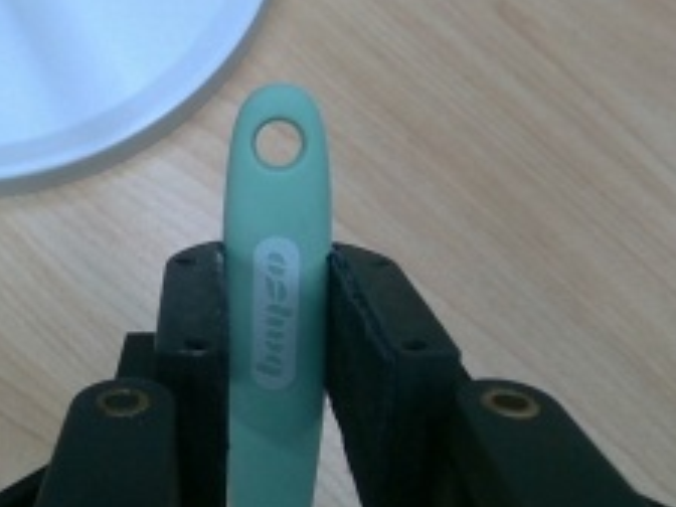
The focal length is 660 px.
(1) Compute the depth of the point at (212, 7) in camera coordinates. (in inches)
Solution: 8.6 inches
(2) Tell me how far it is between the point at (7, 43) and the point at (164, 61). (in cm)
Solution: 5.3 centimeters
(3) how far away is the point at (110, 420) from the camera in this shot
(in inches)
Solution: 2.6 inches
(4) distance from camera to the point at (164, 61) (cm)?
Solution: 20.8 centimeters
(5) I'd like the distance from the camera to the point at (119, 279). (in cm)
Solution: 19.3 centimeters
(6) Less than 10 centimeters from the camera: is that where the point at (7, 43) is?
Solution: No
